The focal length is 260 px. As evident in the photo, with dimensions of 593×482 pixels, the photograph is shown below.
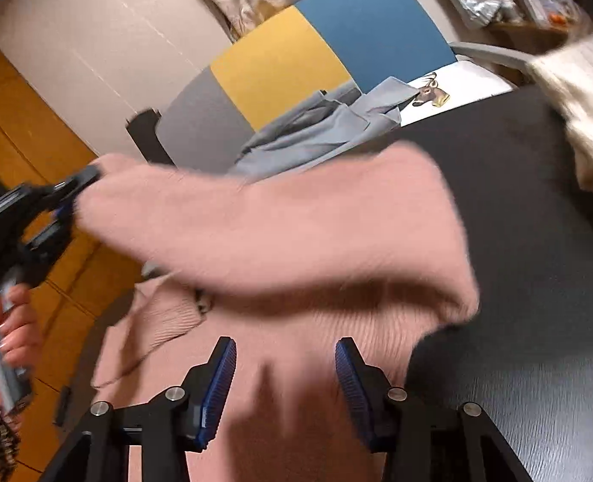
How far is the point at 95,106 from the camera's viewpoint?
3.224 ft

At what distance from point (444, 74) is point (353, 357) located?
2.605 feet

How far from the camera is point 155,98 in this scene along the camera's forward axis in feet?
3.333

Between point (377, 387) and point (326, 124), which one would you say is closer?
point (377, 387)

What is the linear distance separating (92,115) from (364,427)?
168.0cm

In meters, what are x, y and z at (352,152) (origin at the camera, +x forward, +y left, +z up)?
(0.366, -0.082, 0.132)

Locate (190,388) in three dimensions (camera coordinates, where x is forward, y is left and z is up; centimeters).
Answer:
(7.4, 3.6, -4.9)

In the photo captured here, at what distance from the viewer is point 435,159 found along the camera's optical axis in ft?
0.808

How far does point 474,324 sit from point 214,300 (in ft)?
0.762

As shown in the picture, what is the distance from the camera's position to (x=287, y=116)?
0.731 metres

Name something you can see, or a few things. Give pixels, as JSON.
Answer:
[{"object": "black table", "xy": [541, 316]}]

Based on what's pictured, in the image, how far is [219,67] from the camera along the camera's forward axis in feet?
2.566

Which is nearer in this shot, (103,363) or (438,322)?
(438,322)

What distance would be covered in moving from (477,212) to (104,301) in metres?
1.335

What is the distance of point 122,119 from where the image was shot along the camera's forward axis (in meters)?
1.071

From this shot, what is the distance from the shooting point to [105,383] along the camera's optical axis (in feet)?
1.039

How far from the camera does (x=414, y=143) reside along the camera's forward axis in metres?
0.290
